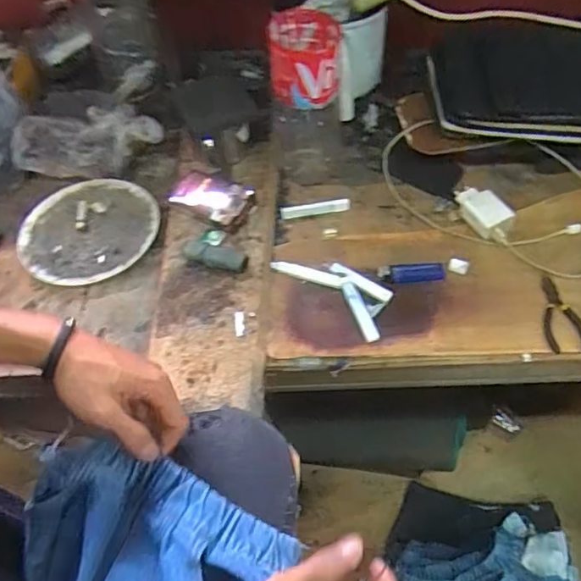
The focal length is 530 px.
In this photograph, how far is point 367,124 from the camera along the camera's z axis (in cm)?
80.9

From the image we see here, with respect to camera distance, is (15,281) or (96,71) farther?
(96,71)

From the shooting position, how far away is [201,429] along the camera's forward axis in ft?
1.759

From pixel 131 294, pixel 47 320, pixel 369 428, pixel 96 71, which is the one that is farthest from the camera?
pixel 369 428

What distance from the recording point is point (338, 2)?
0.766 meters

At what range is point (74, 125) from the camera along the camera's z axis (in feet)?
2.420

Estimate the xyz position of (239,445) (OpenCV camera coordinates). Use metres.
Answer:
(-0.050, 0.154, 0.524)

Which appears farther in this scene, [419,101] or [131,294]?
[419,101]

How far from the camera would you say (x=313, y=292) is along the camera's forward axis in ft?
2.129

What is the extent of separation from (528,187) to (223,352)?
0.500 m

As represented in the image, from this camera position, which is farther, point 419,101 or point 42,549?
point 419,101

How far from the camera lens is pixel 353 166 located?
2.554ft

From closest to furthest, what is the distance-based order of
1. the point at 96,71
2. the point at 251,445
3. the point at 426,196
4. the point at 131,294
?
the point at 251,445 → the point at 131,294 → the point at 426,196 → the point at 96,71

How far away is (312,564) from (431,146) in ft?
1.856

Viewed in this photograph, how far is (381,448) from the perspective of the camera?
1.168 meters

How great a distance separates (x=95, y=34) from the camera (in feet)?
2.590

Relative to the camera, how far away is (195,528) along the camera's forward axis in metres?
0.440

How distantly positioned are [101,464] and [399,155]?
548mm

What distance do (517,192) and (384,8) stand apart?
312mm

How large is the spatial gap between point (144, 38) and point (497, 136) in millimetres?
503

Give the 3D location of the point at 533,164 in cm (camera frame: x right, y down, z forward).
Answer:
(34.4, -17.6, 74.1)

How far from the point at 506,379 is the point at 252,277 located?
344 millimetres

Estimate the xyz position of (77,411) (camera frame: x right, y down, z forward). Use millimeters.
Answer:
(-173, 100, 447)
